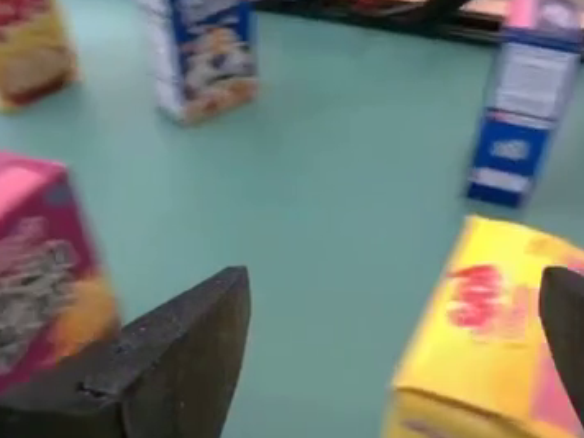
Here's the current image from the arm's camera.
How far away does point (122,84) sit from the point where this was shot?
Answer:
467 mm
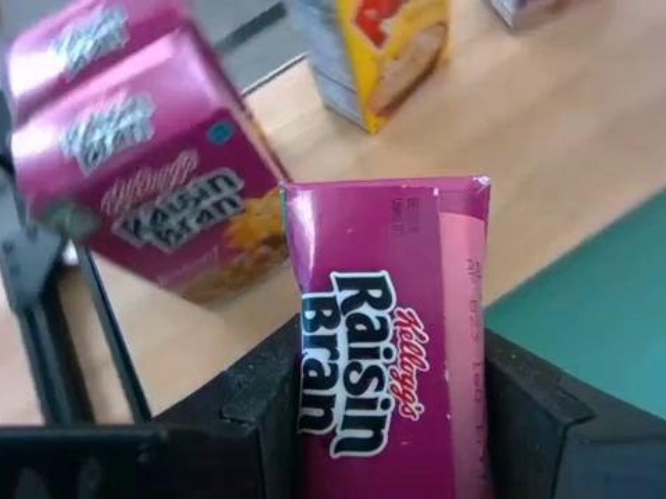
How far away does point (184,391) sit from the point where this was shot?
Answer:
241 mm
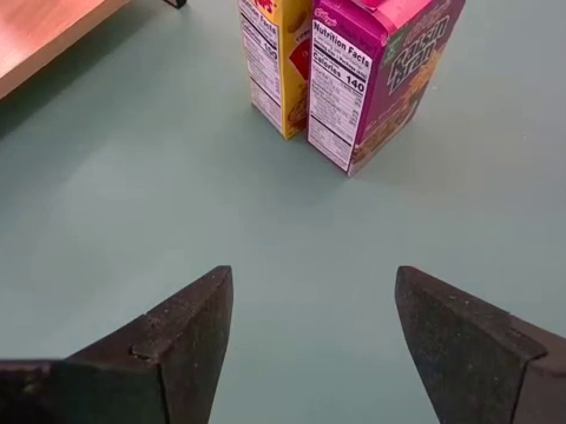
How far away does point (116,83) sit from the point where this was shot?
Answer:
305 mm
